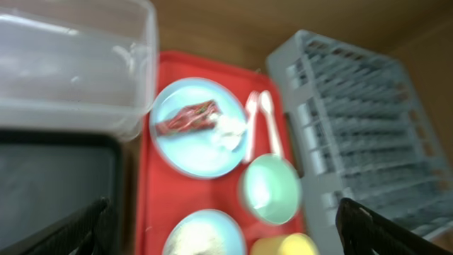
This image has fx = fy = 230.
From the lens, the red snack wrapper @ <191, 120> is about 15.4 inches away.
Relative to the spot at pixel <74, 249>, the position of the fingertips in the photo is higher.
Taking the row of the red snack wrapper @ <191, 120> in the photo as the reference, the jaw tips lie below it.
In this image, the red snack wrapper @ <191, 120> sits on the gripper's left.
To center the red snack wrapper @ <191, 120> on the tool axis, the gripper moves 2.4 inches left and 3.5 inches down.
